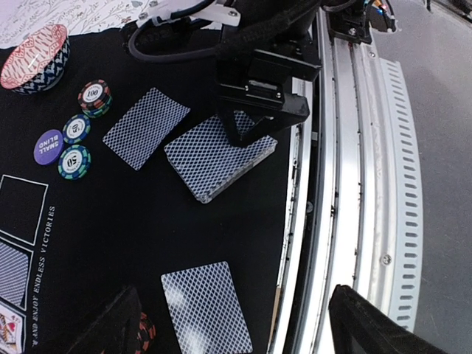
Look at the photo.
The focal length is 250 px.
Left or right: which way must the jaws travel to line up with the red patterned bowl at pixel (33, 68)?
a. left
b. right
a.
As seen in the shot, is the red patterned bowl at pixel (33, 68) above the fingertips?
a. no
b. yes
b.
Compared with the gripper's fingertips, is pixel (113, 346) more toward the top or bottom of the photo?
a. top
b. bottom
b.
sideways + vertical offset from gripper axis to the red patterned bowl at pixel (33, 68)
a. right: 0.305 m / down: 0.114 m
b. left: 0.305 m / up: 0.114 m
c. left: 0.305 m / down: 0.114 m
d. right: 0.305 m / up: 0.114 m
b.
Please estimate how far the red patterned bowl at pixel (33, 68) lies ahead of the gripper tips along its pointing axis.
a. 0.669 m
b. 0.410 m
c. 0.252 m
c.
